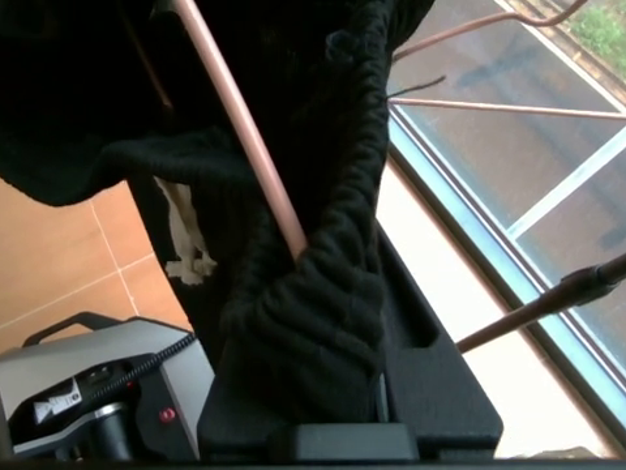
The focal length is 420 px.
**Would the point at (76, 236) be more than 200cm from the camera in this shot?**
no

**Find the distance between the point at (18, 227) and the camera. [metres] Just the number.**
1.152

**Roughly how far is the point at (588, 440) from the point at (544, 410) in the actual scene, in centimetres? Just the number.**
12.0

